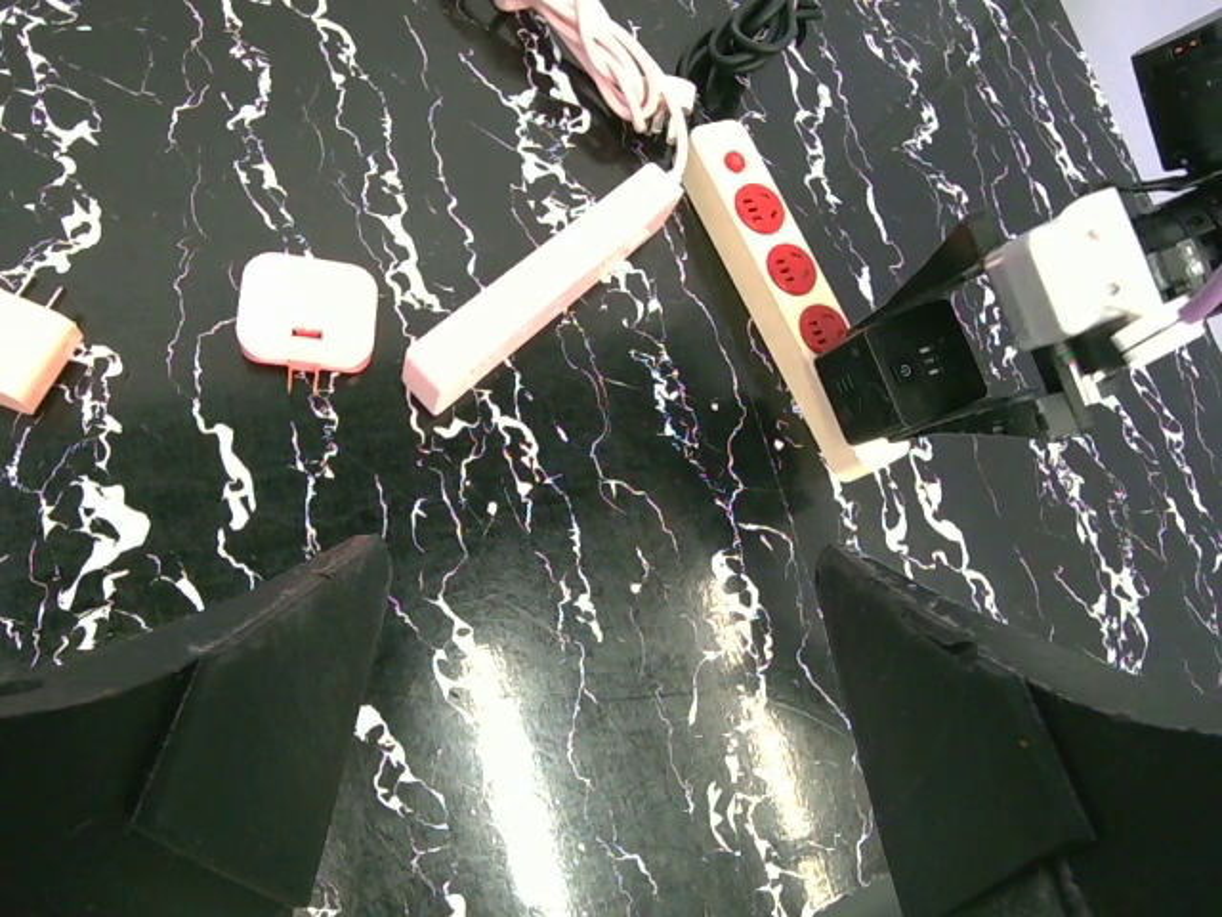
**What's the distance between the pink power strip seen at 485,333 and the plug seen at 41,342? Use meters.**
0.19 m

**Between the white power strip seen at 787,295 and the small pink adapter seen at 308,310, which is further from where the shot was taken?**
the white power strip

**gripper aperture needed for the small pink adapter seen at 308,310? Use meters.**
0.06 m

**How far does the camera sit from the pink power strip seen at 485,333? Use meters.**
0.38 m

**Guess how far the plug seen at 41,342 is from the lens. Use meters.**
0.32 m

